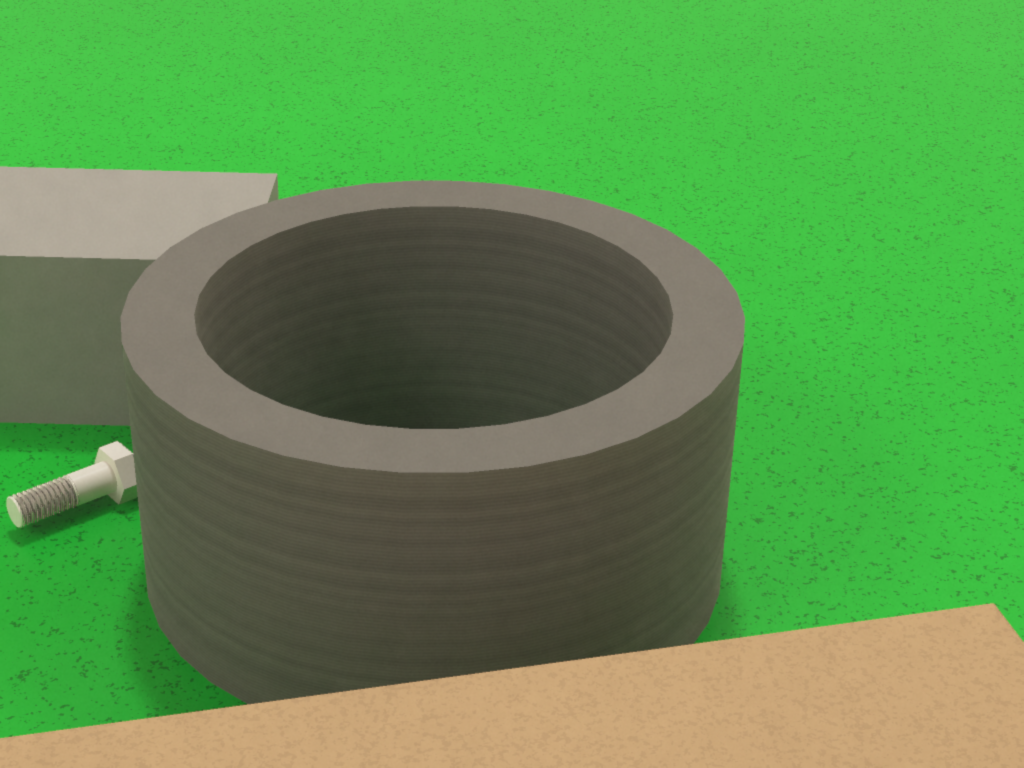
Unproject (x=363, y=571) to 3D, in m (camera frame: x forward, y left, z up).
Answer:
(0.250, 0.021, -0.026)

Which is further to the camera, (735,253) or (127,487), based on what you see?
(735,253)

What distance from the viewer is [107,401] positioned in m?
0.338

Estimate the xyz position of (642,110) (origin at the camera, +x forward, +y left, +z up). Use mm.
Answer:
(489, -36, 75)

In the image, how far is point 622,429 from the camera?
25.1 cm

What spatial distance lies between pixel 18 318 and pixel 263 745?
14.5 centimetres

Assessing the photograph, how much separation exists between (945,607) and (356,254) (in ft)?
0.390

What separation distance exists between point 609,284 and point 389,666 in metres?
0.085

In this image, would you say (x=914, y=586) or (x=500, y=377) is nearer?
(x=914, y=586)

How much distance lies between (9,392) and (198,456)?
3.88 inches

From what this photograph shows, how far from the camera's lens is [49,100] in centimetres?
48.7

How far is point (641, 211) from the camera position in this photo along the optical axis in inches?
16.97

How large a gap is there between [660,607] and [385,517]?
51 millimetres

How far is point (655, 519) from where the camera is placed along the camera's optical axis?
261 mm

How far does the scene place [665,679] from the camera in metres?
0.222

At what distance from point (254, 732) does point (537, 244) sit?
0.419 feet

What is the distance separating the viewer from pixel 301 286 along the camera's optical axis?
12.34 inches

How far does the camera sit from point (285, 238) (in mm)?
307

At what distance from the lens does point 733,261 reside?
0.408 meters

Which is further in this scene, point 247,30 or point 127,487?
point 247,30

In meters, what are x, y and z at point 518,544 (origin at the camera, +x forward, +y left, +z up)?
(0.249, -0.001, -0.023)

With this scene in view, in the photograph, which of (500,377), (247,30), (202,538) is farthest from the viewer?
(247,30)

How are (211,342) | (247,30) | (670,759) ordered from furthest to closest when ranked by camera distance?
(247,30) → (211,342) → (670,759)
